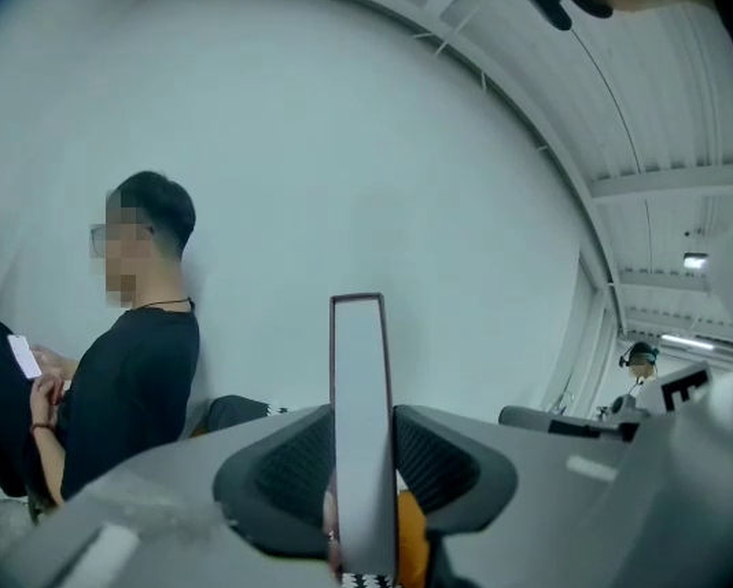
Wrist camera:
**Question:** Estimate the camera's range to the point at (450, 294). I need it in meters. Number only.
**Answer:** 0.889

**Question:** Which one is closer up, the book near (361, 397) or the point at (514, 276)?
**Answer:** book near (361, 397)

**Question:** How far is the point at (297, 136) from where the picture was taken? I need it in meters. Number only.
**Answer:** 0.629

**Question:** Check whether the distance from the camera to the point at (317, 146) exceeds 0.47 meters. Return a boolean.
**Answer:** true

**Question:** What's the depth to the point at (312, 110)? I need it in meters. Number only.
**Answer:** 0.642

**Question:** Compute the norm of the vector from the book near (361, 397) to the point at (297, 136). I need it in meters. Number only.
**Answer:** 0.855

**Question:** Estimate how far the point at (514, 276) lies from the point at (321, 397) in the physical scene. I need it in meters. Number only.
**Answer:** 1.179

